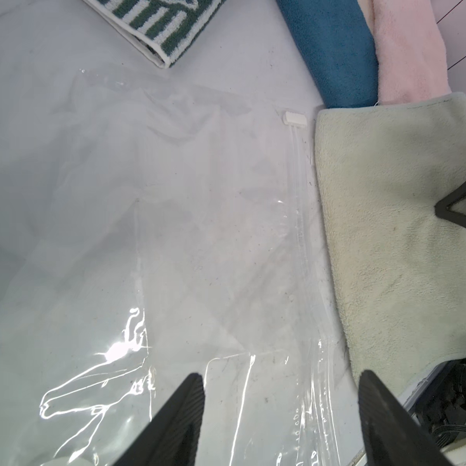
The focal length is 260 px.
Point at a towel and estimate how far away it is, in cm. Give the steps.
Pixel: (396, 154)
Edge pixels: (390, 106), (423, 371)
Span in pixels = √((423 − 390)² + (371 − 106)²) = 267 px
Real span ≈ 32.3 cm
Distance from the camera = focal length × real span / span in pixels = 260 × 32.3 / 267 = 31.5 cm
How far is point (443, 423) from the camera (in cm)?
33.6
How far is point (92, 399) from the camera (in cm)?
19.8
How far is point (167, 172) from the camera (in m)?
0.243
